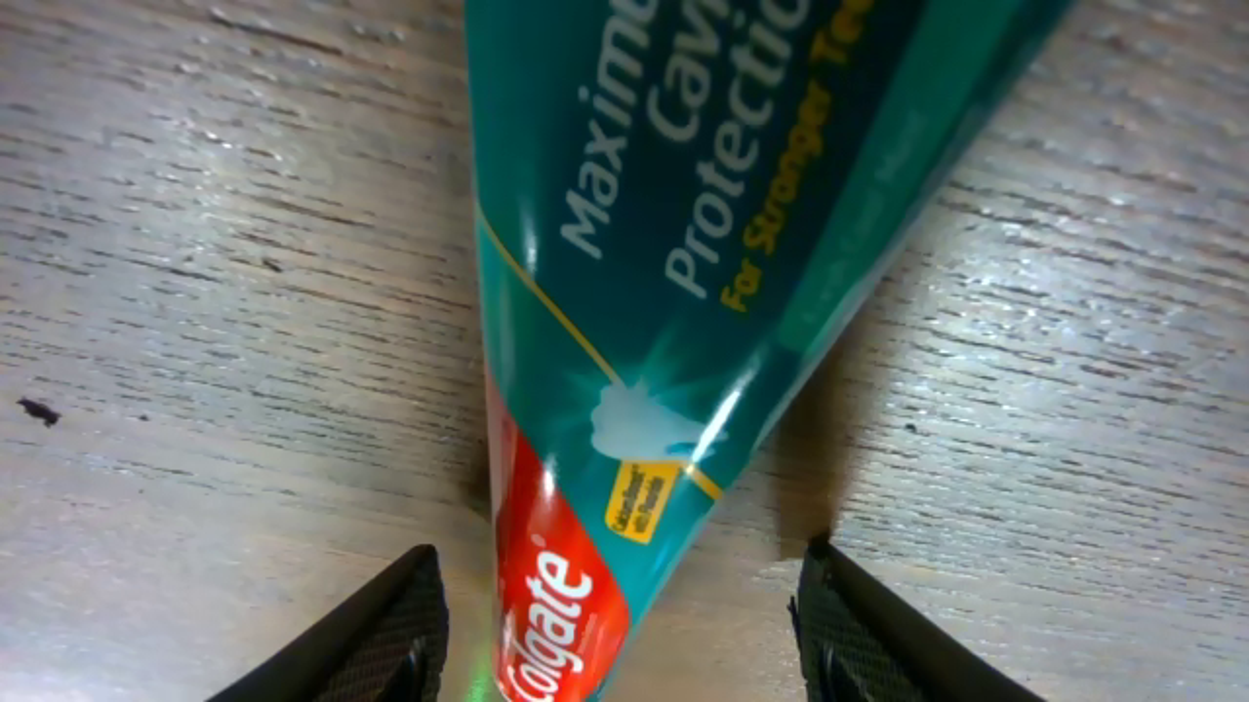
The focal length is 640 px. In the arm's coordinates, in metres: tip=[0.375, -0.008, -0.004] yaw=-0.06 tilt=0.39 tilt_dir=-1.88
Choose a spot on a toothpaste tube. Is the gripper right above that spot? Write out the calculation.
Toothpaste tube: pixel (723, 137)
Going straight down, the gripper lands at: (624, 539)
Offset right in the picture: about 0.005 m
Offset up in the picture: about 0.076 m
Picture right, in the arm's axes = (cos(yaw), sin(yaw)) = (cos(-0.06), sin(-0.06)) = (0.998, -0.060)
Picture up, in the arm's axes = (-sin(yaw), cos(yaw)) = (0.060, 0.998)
Move = offset right * picture right + offset up * picture up = 0.005 * (0.998, -0.060) + 0.076 * (0.060, 0.998) = (0.010, 0.076) m
New position = tip + move = (0.375, -0.008) + (0.010, 0.076) = (0.385, 0.068) m
Length of the move = sqrt(0.010^2 + 0.076^2) = 0.077 m
Lined up (within 0.02 m)? 0.077 >= 0.02, so no
